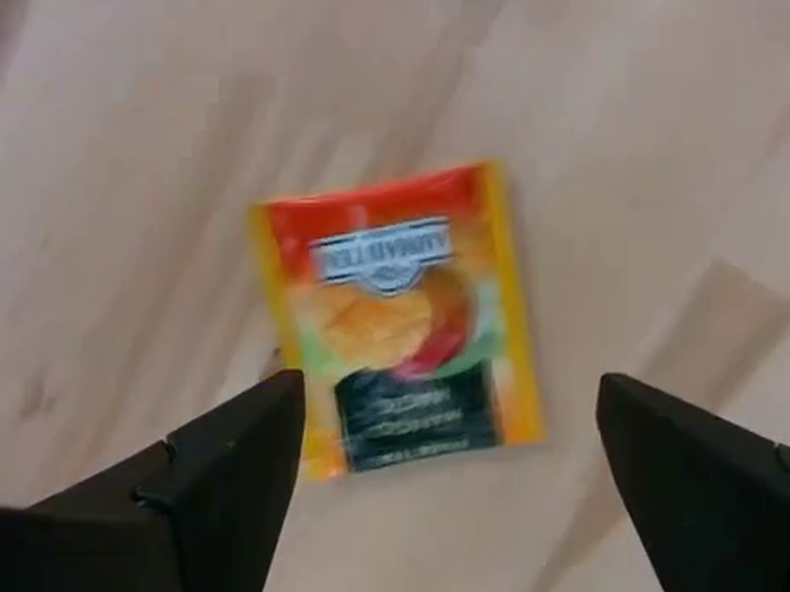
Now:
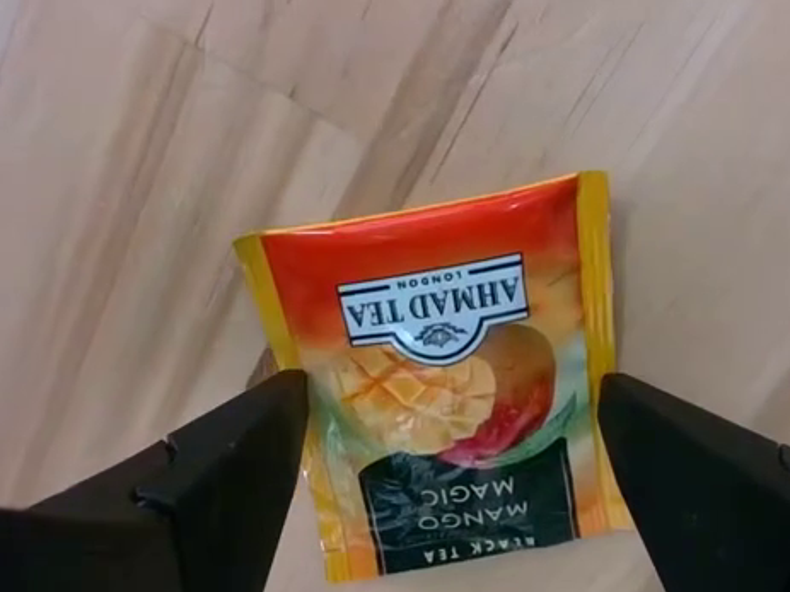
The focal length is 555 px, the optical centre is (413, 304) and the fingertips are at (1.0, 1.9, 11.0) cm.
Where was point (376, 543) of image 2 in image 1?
[346, 446]
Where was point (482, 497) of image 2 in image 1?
[426, 404]
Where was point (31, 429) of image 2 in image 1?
[124, 360]
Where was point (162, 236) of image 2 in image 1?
[231, 214]
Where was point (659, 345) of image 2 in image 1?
[560, 286]
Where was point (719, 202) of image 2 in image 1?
[610, 184]
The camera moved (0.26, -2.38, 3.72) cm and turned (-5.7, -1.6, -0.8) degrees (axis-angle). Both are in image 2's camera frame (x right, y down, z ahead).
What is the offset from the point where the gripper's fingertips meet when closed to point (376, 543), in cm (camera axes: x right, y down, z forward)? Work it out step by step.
Match in image 1: (346, 446)
Lens distortion: small
Without the rotation = (346, 446) rotated by (5.7, 1.6, 0.8) degrees = (361, 387)
Shift in y = 387 - 543 = -156 px
Pixels from centre = 387 - 304 = 83 px
Depth = (focal length * move down - pixels from centre * move ahead) / shift = (555 * (-2.38) - 83 * 3.72) / (-156) = (-1320.9 - 308.76) / (-156) = -1629.66 / (-156) = 10.4 cm
Right of the camera = (x - centre x) * depth / focal length = (376 - 413) * 10.4 / 555 = -0.7 cm
Down from the camera = (y - centre y) * depth / focal length = (543 - 304) * 10.4 / 555 = 4.5 cm
Offset = (right, down, depth) - fingertips = (-0.7, 4.5, 10.4) - (1.0, 1.9, 11.0) = (-1.7, 2.6, -0.6) cm
If I closed now, would that point be between the fingertips? no
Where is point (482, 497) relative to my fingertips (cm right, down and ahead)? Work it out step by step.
Match in image 1: (426, 404)
Lens distortion: small
Without the rotation = (426, 404) rotated by (5.7, 1.6, 0.8) degrees = (440, 348)
Shift in y = 348 - 497 = -149 px
Pixels from centre = 348 - 304 = 44 px
Depth = (focal length * move down - pixels from centre * move ahead) / shift = (555 * (-2.38) - 44 * 3.72) / (-149) = (-1320.9 - 163.68) / (-149) = -1484.58 / (-149) = 10.0 cm
Right of the camera = (x - centre x) * depth / focal length = (482 - 413) * 10.0 / 555 = 1.2 cm
Down from the camera = (y - centre y) * depth / focal length = (497 - 304) * 10.0 / 555 = 3.5 cm
Offset = (right, down, depth) - fingertips = (1.2, 3.5, 10.0) - (1.0, 1.9, 11.0) = (0.2, 1.6, -1.0) cm
If I closed now, would that point be between the fingertips? maybe
